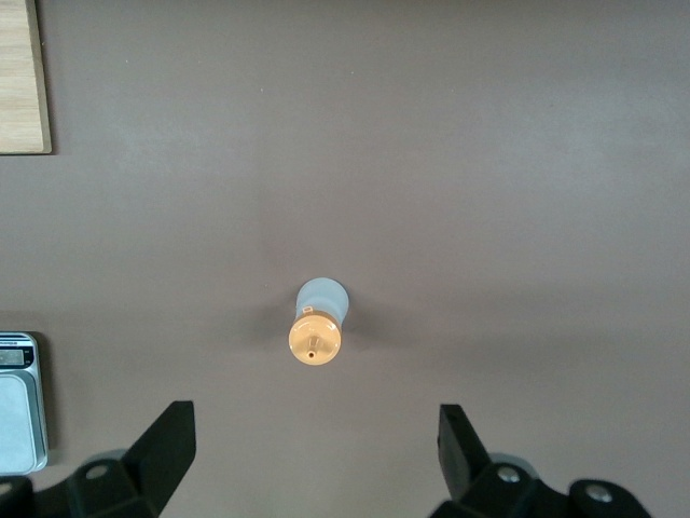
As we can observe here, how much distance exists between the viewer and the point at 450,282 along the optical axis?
0.572 metres

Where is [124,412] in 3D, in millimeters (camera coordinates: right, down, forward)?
(-322, 220, 598)

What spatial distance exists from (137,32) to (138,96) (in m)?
0.077

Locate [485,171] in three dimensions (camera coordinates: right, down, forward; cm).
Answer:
(18.2, -11.9, 55.0)

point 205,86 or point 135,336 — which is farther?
point 135,336

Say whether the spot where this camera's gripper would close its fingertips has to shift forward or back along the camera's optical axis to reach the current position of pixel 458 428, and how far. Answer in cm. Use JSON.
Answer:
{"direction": "back", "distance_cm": 3.6}

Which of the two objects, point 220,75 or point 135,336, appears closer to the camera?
point 220,75

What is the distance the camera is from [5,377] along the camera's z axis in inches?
21.88

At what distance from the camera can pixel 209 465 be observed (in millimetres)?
611

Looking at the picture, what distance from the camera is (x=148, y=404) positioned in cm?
59.6

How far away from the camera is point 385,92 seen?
535 millimetres

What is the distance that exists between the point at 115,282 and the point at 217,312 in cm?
14.5

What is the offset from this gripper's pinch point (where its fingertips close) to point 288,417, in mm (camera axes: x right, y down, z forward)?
(-75, 166, 437)

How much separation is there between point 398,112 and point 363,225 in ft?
0.497

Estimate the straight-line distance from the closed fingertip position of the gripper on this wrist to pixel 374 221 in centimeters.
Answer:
41.3

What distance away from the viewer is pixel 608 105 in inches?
21.20

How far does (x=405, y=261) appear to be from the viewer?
0.567 m

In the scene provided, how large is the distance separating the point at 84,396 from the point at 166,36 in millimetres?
507

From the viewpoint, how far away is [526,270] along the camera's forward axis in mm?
570

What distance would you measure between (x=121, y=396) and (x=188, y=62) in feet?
1.540

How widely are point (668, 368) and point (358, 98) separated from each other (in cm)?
57.8

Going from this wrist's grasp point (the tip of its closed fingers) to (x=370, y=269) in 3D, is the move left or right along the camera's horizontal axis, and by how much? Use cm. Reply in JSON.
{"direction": "right", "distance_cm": 4.2}

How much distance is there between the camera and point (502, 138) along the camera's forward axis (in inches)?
21.42

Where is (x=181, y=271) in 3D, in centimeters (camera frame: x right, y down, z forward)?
(-22.7, 1.5, 56.8)

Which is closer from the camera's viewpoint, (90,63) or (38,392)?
(90,63)
